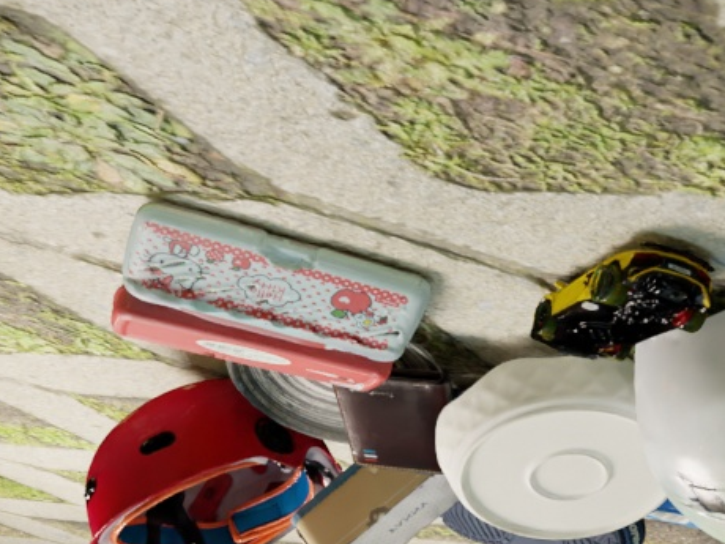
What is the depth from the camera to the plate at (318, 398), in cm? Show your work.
Opposite edges: (241, 394), (440, 373)
Real span across the view: about 15.8 cm
Apparent span = sqrt((440 - 241)^2 + (394 - 373)^2) = 200 px
Focal length: about 1450 px
Distance from the camera = focal length * real span / apparent span = 1450 * 15.8 / 200 = 114.5 cm
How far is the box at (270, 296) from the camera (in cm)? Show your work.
Opposite edges: (121, 264), (411, 337)
Real span across the view: about 20.7 cm
Apparent span = sqrt((411 - 121)^2 + (337 - 264)^2) = 299 px
Distance from the camera = focal length * real span / apparent span = 1450 * 20.7 / 299 = 100.4 cm
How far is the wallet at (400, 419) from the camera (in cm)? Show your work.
Opposite edges: (336, 396), (451, 396)
Real span across the view: about 9.1 cm
Apparent span = 451 - 336 = 115 px
Distance from the camera = focal length * real span / apparent span = 1450 * 9.1 / 115 = 114.7 cm
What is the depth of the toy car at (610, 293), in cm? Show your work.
Opposite edges: (533, 339), (710, 266)
Real span across the view: about 12.1 cm
Apparent span = sqrt((710 - 533)^2 + (339 - 266)^2) = 191 px
Distance from the camera = focal length * real span / apparent span = 1450 * 12.1 / 191 = 91.9 cm
